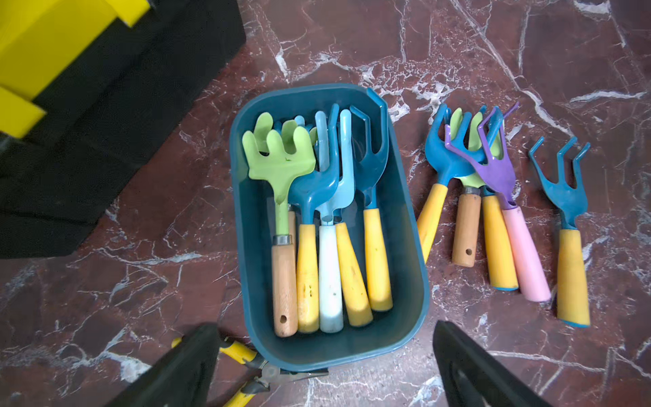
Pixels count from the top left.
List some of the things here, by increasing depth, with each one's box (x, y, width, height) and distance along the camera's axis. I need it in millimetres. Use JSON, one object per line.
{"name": "blue plastic bin", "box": [230, 84, 199, 287], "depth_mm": 215}
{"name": "yellow pruning shears", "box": [172, 337, 157, 70], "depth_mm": 234}

